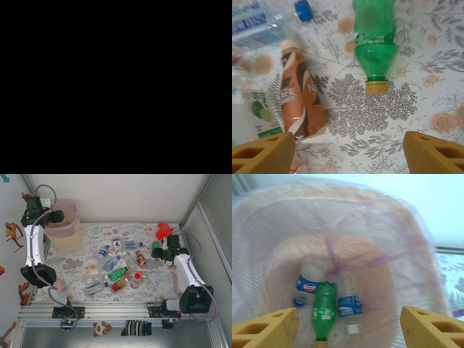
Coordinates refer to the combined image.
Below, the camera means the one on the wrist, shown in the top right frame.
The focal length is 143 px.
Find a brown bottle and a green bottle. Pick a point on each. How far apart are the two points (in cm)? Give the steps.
Brown bottle: pixel (301, 105), depth: about 19.6 cm
Green bottle: pixel (375, 43), depth: about 17.8 cm
Difference in the image plane: about 12.6 cm
Depth difference = 19.6 - 17.8 = 1.8 cm
Distance = sqrt(difference in the image plane^2 + depth difference^2) = sqrt(12.6^2 + 1.8^2) = 12.7 cm
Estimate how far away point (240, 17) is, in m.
0.22
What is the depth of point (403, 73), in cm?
22.7
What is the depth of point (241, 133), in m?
0.21
